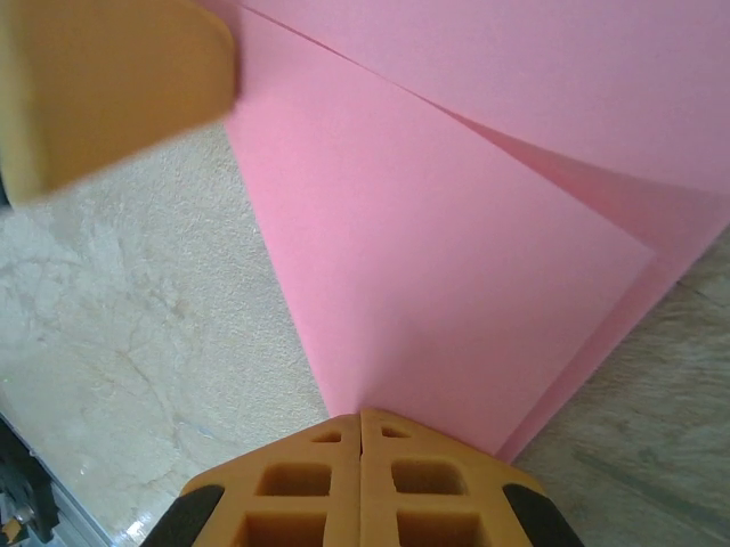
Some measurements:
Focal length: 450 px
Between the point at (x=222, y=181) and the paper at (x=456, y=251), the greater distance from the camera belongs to the point at (x=222, y=181).
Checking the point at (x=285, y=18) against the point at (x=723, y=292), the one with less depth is the point at (x=723, y=292).
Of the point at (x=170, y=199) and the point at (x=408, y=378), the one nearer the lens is the point at (x=408, y=378).
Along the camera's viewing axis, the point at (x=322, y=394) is 4 inches out.
